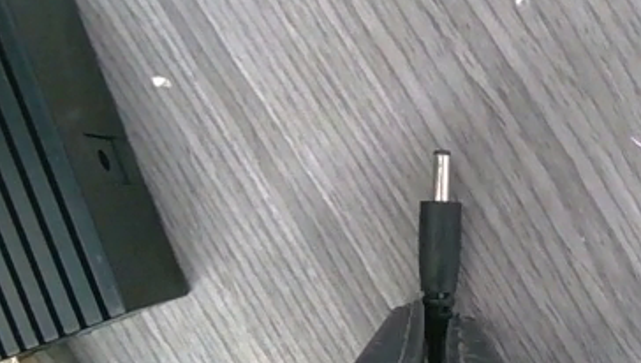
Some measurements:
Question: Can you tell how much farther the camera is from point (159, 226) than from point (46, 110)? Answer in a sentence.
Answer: That's about 2.2cm.

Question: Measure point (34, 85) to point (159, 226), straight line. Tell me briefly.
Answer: Just about 3.6cm.

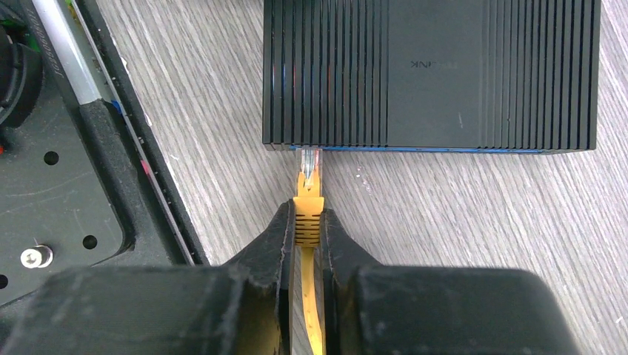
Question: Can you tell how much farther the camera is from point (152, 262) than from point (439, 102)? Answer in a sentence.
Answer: That's about 2.7cm.

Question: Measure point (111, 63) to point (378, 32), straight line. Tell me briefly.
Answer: Just about 12.9cm.

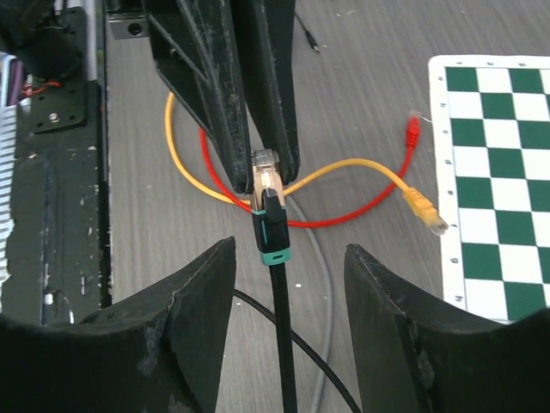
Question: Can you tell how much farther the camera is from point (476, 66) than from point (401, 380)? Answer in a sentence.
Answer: That's about 37.4cm.

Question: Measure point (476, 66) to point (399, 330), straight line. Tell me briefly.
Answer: Just about 47.6cm.

